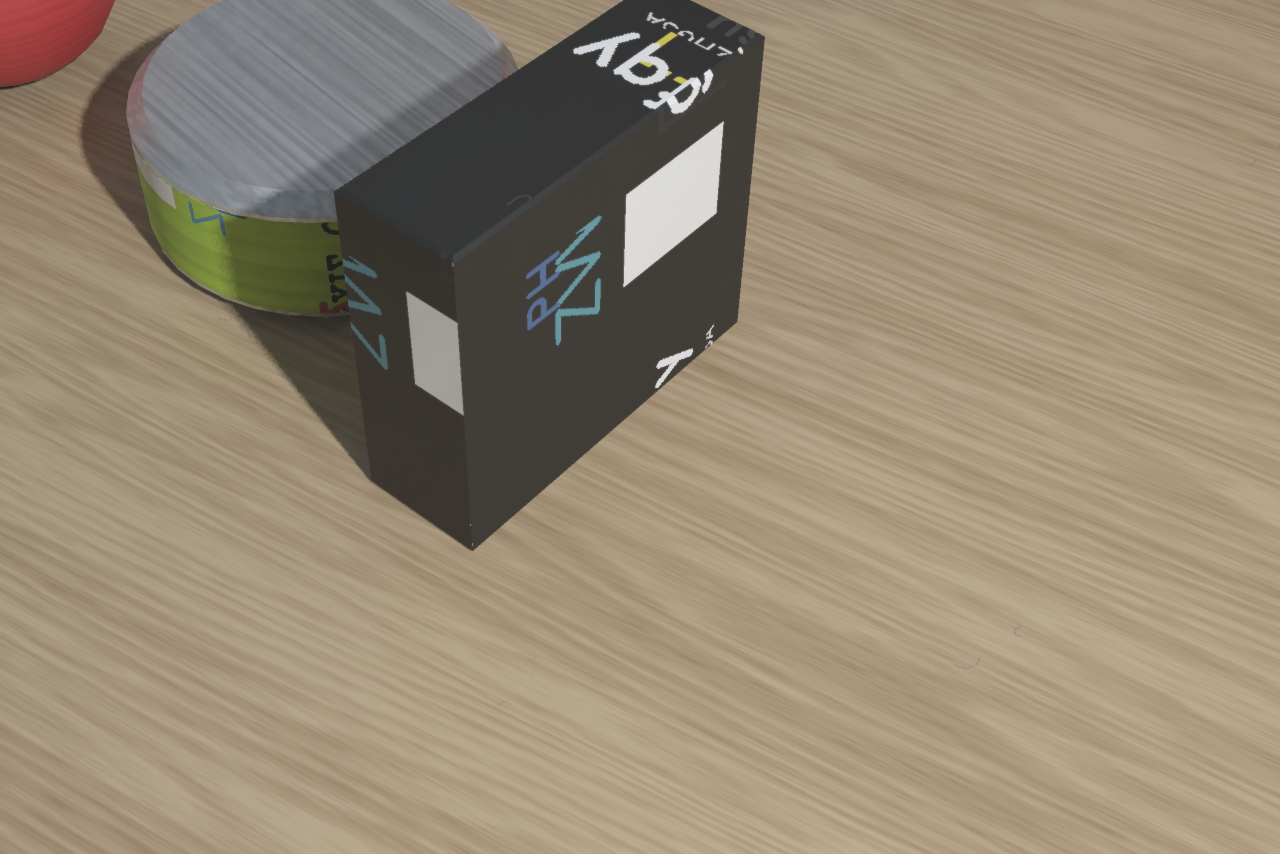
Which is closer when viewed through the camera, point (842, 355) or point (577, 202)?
point (577, 202)

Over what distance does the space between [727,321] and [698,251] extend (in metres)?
0.031

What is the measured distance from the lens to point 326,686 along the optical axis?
12.08 inches

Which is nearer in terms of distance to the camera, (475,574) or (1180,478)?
(475,574)

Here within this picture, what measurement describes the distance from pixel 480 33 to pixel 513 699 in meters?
0.157

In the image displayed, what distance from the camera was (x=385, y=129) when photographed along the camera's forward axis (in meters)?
0.360

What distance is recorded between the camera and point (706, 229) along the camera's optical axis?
339mm

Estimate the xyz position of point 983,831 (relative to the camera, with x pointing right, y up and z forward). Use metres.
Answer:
(0.058, -0.068, 0.291)

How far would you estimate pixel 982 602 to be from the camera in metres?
0.324

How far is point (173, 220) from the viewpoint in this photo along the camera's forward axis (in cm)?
36.1

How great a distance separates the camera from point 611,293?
1.052 feet

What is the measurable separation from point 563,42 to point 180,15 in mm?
172

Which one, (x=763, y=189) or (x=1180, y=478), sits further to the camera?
(x=763, y=189)

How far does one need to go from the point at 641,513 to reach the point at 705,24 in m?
0.094

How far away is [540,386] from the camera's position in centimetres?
31.7

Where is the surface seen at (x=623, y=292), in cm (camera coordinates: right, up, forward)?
(-0.3, 2.5, 32.4)

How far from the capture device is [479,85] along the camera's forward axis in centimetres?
37.1
